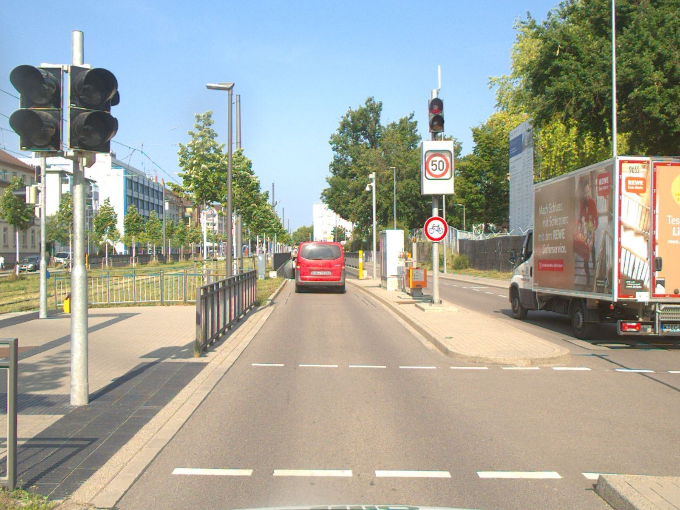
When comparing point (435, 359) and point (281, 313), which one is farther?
point (281, 313)

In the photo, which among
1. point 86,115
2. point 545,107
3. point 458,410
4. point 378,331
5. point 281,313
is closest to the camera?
point 86,115

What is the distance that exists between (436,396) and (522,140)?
126ft

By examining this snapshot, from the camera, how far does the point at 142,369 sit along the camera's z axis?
854 centimetres

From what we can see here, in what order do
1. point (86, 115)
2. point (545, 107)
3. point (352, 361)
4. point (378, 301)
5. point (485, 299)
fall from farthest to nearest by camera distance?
1. point (545, 107)
2. point (485, 299)
3. point (378, 301)
4. point (352, 361)
5. point (86, 115)

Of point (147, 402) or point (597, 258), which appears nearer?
point (147, 402)

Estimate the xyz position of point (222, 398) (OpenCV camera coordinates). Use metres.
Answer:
(-1.21, 1.40, 7.02)

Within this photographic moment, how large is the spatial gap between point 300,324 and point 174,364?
5.45m

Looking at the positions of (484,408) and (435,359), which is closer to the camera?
(484,408)

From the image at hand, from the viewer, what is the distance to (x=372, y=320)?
1542 centimetres

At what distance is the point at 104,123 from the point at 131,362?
12.4 feet

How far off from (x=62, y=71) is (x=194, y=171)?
15.3 meters

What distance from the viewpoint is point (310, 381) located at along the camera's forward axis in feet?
26.4

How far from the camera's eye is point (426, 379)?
8244mm

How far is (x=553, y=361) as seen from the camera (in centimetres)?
956

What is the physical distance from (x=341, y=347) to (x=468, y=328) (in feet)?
9.68

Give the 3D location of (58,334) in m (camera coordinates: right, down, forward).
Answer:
(-4.99, 1.34, 12.09)

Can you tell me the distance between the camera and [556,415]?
21.4 ft

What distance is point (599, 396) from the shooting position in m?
7.44

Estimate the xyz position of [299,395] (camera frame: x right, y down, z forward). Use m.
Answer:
(-0.43, 1.42, 7.28)

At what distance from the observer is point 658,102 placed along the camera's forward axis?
30375mm

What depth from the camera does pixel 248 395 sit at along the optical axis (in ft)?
23.8

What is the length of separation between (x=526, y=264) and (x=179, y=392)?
1072 centimetres
